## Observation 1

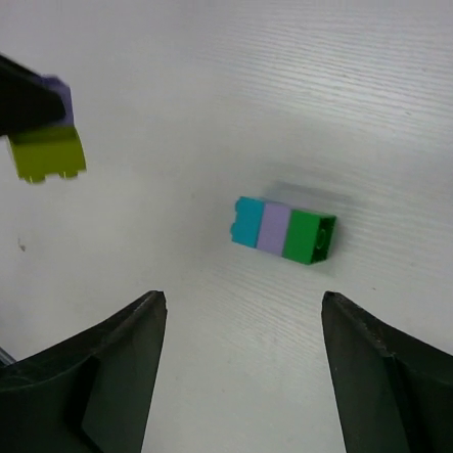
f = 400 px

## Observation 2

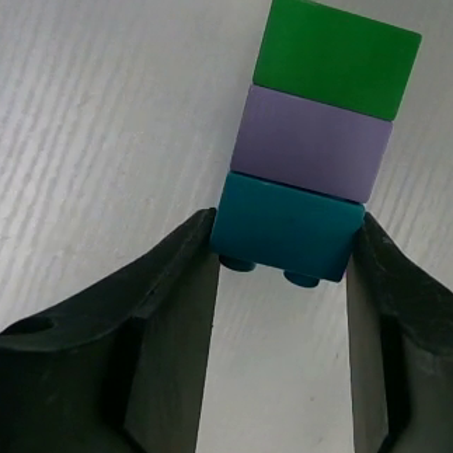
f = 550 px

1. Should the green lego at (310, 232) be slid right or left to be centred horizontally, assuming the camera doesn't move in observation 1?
left
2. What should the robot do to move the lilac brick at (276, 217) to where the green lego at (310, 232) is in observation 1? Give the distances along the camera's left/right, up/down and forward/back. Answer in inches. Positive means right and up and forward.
[0.8, -0.4, -0.5]
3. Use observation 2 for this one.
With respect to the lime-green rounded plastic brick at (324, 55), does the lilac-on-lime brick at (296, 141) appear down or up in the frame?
down
